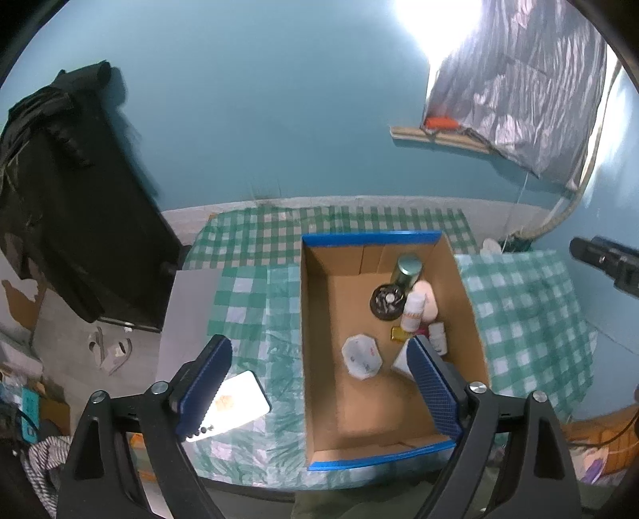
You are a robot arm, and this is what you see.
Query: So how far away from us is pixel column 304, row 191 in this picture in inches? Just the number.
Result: 36.8
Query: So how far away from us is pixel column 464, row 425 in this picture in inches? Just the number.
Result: 2.2
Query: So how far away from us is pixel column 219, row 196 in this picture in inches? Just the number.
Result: 36.7
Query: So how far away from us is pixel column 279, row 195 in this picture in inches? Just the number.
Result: 37.5
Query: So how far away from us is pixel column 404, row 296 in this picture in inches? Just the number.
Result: 14.9
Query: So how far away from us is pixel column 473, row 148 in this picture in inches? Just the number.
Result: 26.5
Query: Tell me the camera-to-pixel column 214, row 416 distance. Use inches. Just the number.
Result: 11.9
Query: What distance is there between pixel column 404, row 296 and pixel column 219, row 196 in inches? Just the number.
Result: 33.6
